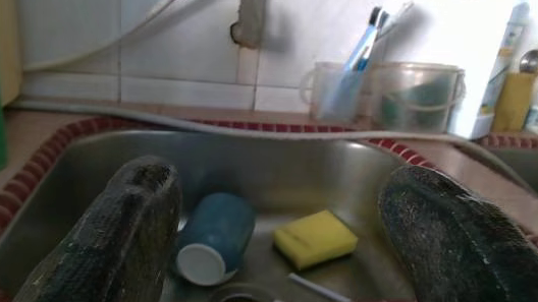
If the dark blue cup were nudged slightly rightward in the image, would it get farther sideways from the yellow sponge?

no

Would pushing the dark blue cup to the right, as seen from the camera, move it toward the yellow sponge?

yes

